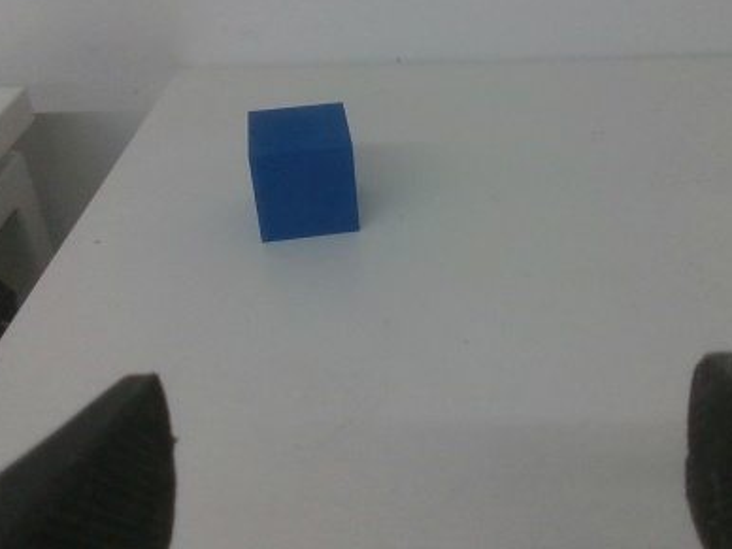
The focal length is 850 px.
- width of the blue cube in scene: 5.2 centimetres
- the blue cube depth: 42.1 centimetres
